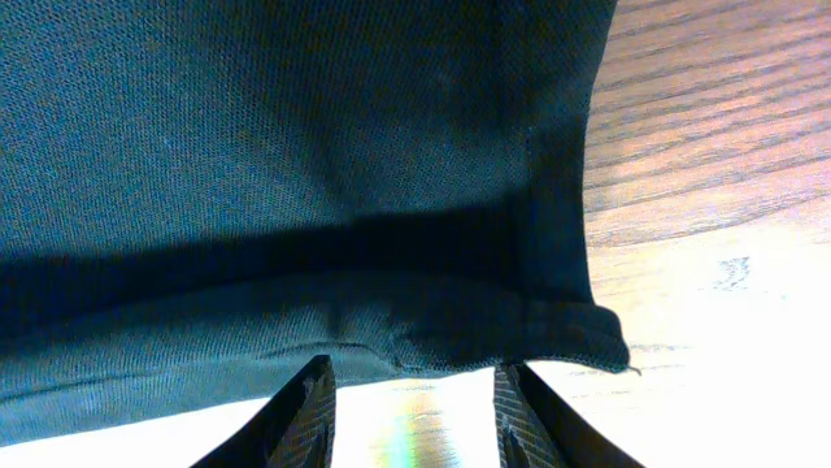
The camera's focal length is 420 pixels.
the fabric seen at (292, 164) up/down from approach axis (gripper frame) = 4.2 centimeters up
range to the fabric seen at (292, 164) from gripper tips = 6.2 centimeters
